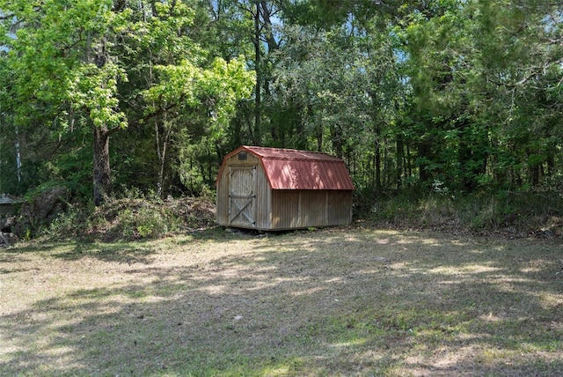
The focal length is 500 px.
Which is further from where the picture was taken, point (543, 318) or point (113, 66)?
point (113, 66)

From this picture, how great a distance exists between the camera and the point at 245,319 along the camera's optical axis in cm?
603

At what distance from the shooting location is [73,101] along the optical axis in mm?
10484

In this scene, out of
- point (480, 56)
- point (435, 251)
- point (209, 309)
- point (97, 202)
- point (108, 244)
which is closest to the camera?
point (209, 309)

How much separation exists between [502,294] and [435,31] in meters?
5.42

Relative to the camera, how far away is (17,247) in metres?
13.0

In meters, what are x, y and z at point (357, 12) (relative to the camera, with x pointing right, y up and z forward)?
(2.37, 5.45, 15.48)

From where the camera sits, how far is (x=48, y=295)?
744 cm

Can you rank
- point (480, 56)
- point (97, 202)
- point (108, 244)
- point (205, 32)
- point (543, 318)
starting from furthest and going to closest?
1. point (205, 32)
2. point (97, 202)
3. point (108, 244)
4. point (480, 56)
5. point (543, 318)

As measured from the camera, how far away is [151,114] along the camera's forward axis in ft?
47.0

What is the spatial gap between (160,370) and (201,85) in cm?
896

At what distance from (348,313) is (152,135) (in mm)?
14125

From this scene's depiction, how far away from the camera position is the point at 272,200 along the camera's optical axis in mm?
13742

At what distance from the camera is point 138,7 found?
14.0m

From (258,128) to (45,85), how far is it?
1111cm

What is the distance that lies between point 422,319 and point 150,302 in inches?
146

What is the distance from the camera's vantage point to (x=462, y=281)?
741 centimetres

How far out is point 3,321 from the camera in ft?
20.1

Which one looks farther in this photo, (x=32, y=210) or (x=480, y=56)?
(x=32, y=210)

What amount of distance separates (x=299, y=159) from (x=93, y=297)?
27.9 ft

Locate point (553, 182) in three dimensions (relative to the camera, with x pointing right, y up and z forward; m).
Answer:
(7.36, 0.15, 13.46)

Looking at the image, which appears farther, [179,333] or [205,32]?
[205,32]

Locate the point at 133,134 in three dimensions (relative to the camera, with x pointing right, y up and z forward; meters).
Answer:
(-5.53, 2.02, 18.56)
